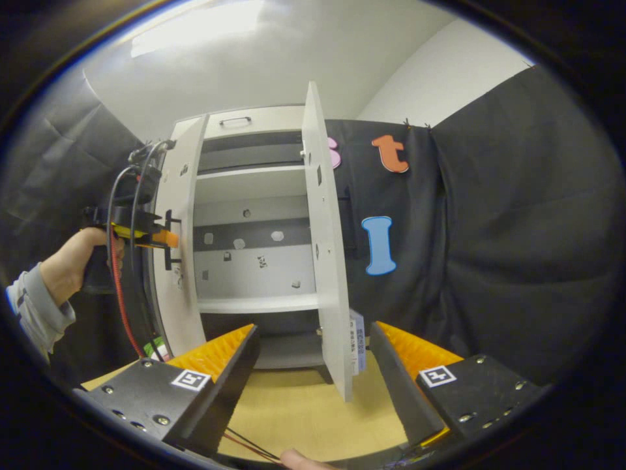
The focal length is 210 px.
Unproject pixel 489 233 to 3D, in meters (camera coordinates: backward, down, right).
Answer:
(-0.705, -0.016, 0.811)

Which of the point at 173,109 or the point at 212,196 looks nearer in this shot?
the point at 212,196

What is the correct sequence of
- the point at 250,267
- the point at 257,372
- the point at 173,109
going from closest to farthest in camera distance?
the point at 257,372 → the point at 250,267 → the point at 173,109

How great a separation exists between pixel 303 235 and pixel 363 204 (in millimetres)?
379

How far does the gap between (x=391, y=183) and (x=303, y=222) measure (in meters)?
0.562

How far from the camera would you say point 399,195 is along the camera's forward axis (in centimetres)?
103.0

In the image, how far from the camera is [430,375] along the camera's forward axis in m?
0.062

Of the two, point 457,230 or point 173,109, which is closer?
point 457,230

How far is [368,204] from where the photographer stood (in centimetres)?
101.2

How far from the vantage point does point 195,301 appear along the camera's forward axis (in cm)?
34.8

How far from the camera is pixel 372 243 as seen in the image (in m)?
0.980

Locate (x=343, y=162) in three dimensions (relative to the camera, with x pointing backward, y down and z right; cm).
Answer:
(-105.0, -43.8, 16.6)

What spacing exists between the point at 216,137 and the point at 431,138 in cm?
123.2

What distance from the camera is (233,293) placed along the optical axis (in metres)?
0.779

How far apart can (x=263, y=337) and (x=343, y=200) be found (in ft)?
2.667

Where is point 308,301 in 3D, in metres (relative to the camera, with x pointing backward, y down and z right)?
(-0.572, 0.218, -0.012)

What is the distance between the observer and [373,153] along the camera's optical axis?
3.466 feet

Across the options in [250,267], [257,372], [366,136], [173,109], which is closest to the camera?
[257,372]

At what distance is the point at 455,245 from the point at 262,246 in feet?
3.161

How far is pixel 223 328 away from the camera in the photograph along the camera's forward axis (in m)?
0.735

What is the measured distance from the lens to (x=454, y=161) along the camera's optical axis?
0.902m

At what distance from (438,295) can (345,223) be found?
695mm

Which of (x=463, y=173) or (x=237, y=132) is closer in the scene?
(x=237, y=132)
